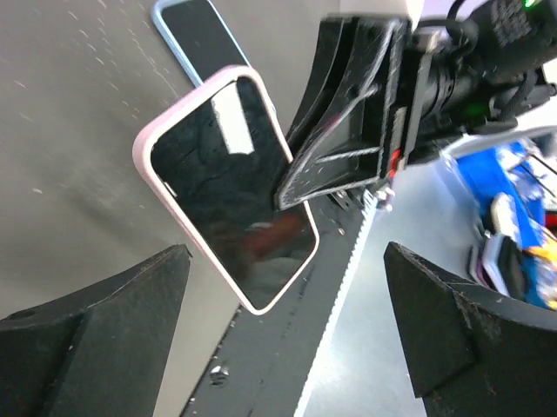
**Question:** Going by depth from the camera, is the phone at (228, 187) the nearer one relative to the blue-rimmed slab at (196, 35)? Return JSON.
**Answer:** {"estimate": true}

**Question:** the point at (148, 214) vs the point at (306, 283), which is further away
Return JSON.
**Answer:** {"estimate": "point at (306, 283)"}

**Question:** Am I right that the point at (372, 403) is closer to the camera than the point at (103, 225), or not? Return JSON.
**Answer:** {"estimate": false}

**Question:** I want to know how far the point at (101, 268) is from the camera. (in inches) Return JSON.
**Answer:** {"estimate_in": 10.0}

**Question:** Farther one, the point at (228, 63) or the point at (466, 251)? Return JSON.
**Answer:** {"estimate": "point at (466, 251)"}

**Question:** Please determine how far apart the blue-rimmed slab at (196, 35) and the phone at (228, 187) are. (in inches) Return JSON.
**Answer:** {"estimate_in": 9.2}

